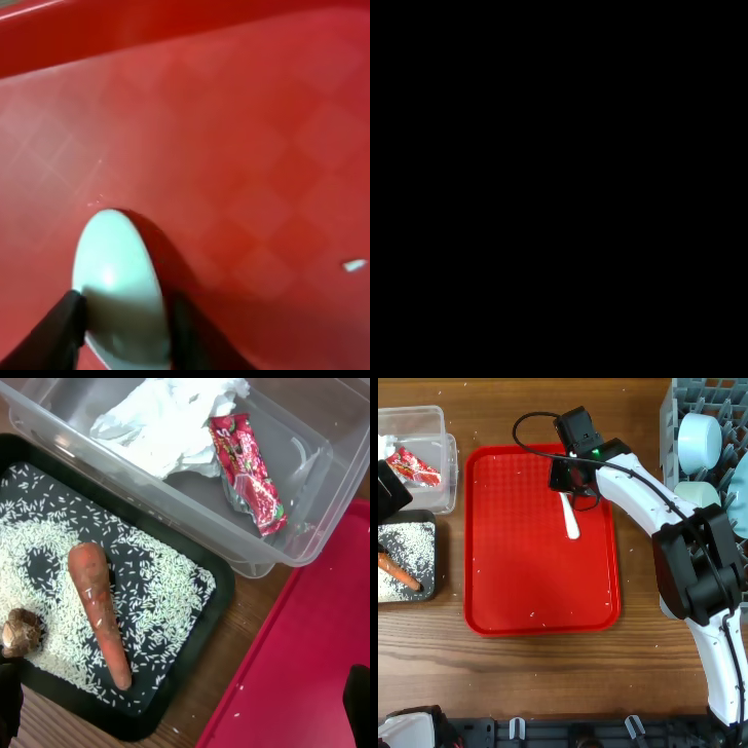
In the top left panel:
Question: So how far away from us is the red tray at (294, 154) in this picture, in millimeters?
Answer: Maybe 90 mm.

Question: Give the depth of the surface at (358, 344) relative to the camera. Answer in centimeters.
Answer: The camera is 9.2 cm from the surface at (358, 344).

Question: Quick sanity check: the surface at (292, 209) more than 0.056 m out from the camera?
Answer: yes

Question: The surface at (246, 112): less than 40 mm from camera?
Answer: no

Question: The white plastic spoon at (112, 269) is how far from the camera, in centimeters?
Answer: That's 8.9 cm.

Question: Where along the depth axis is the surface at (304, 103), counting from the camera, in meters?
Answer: It's 0.089 m away.

